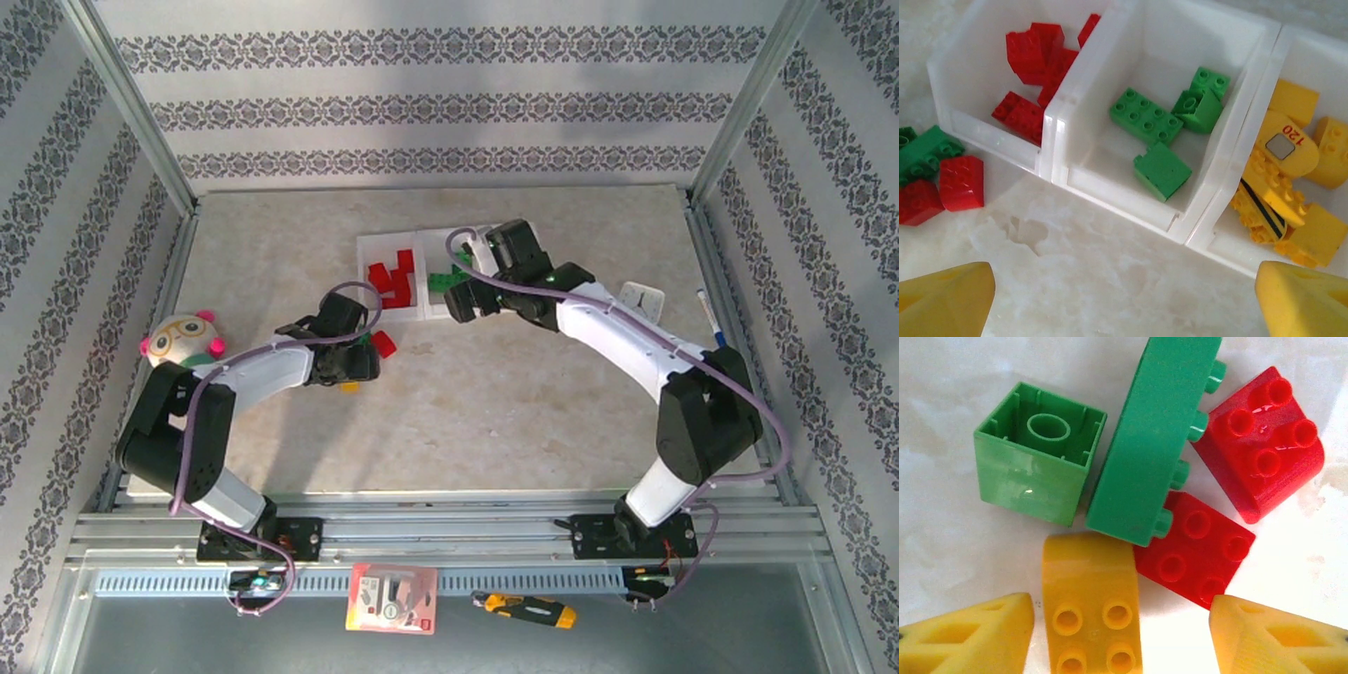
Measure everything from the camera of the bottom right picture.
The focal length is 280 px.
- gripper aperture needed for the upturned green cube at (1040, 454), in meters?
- The upturned green cube at (1040, 454): about 0.031 meters.
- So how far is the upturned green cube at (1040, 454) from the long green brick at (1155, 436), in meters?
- approx 0.032 meters
